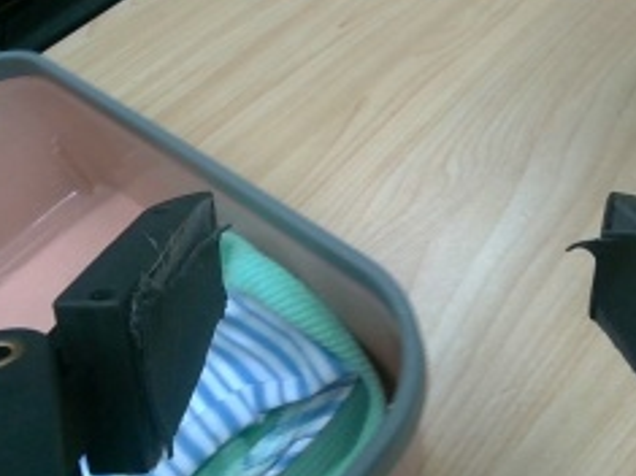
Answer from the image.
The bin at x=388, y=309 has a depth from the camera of 16 cm.
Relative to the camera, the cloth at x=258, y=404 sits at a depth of 20 cm.
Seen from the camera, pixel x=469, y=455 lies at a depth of 21 cm.
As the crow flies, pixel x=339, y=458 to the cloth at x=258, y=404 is 4 cm.
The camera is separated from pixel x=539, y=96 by 31 cm.
